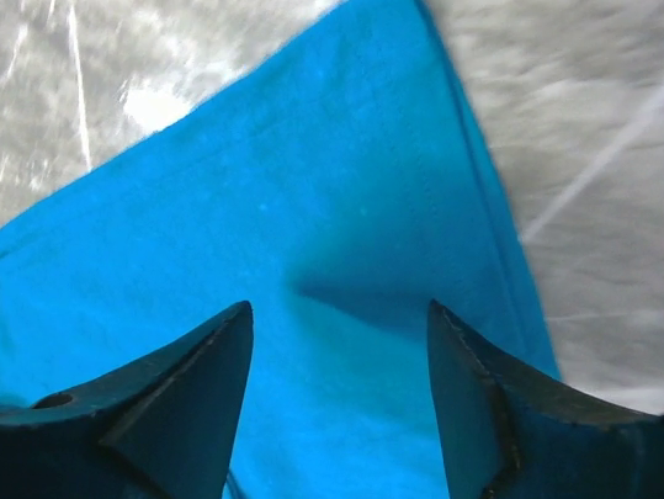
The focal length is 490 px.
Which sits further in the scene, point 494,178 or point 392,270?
point 392,270

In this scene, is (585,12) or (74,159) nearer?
(585,12)

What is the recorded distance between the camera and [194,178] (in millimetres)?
159

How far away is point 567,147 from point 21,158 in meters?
0.18

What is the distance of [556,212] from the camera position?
0.419ft

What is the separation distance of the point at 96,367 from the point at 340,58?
17.2 centimetres

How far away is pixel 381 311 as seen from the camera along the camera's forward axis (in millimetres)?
158

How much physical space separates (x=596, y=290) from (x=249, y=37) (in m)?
0.12

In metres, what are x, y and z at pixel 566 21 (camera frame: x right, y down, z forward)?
(0.054, -0.052, 0.109)

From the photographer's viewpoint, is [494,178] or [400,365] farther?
[400,365]

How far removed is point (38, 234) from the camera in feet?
0.63

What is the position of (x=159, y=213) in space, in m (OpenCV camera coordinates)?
(-0.059, -0.012, 0.169)

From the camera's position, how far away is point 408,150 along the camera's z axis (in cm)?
13.3

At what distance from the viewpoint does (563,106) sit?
116 millimetres

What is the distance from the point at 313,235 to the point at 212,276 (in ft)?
0.14

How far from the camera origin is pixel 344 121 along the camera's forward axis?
0.14 m

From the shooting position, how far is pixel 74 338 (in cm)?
21.2

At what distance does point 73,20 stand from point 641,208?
0.558 ft

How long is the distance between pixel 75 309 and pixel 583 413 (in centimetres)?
19.8

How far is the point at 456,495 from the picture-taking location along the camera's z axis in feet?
0.34

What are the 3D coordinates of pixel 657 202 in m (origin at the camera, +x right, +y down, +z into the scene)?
(0.083, -0.012, 0.119)

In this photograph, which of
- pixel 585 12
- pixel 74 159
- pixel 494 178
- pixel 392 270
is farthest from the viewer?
pixel 74 159

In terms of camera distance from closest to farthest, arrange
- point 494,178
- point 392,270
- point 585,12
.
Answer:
point 585,12
point 494,178
point 392,270
